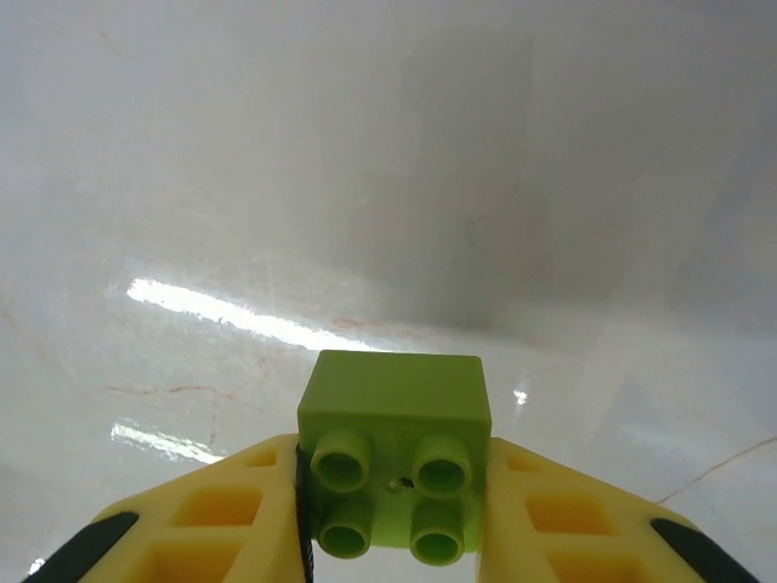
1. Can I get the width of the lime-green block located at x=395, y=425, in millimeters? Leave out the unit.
31
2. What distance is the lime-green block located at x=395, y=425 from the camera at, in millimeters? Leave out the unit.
76
